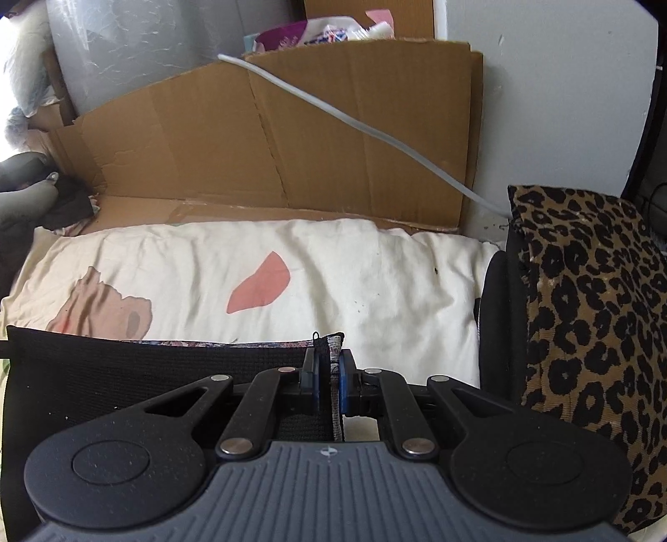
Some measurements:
Q: Distance from camera: which is greater, the point at (321, 207) or the point at (580, 356)? Tell me briefly.
A: The point at (321, 207).
Q: Which of these two is further from the camera: the point at (115, 142), the point at (455, 95)? Tell me briefly.
A: The point at (115, 142), it's more distant.
Q: Guess how far the point at (178, 53) is from the lens. No need to be exact. Tell me briefly.
A: Around 338 mm.
Q: Estimate, in the real 3D scene, the distance from the point at (178, 53) to the point at (235, 319). No need to be exact. Tell me briefly.
A: Estimated: 416 mm.
Q: Please tell me the depth of the point at (235, 319) as seen from the camera. No need to be exact. Tell me briefly.
A: It's 294 mm away.
Q: How far is the point at (312, 95) from me, looking through this camera? No need to be exact. Tell me briefly.
A: Its depth is about 270 mm.
